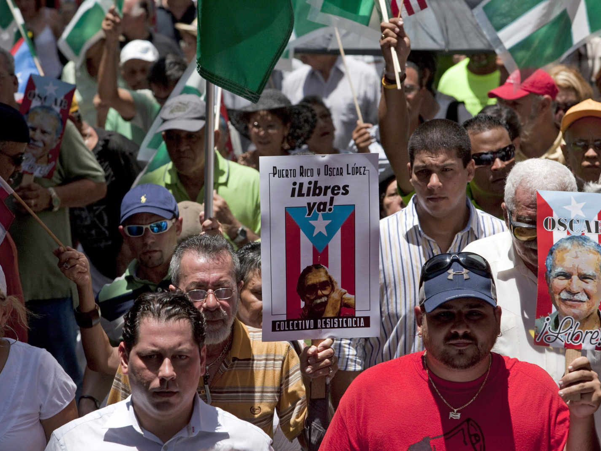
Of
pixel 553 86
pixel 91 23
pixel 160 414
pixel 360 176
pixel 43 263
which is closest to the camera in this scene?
pixel 160 414

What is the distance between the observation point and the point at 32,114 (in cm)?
1006

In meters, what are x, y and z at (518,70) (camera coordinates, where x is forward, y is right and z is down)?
(11.72, 1.56, -1.11)

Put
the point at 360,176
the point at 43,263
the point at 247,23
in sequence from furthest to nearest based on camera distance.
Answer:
the point at 43,263
the point at 247,23
the point at 360,176

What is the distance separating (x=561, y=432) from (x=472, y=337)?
45 centimetres

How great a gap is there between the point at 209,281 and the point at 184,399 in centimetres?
145

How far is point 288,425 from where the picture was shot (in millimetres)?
7055

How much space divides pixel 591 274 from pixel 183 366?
5.03 ft

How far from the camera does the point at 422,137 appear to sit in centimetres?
826

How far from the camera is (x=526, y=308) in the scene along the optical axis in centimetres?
703

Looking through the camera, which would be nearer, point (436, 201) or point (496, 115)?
point (436, 201)

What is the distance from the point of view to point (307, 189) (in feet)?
22.7

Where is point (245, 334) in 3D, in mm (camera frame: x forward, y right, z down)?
(7272, -247, 489)

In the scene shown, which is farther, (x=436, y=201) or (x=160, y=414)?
(x=436, y=201)

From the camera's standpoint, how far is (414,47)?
13061 mm

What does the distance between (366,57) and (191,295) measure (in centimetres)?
963

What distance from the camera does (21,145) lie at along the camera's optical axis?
872 cm

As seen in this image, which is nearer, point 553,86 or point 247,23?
point 247,23

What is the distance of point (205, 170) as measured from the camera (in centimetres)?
859

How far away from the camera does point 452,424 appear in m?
5.60

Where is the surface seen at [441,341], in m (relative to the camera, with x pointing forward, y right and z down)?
(5.74, 0.50, 0.41)

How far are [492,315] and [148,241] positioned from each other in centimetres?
342

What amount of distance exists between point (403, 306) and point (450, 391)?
212 cm
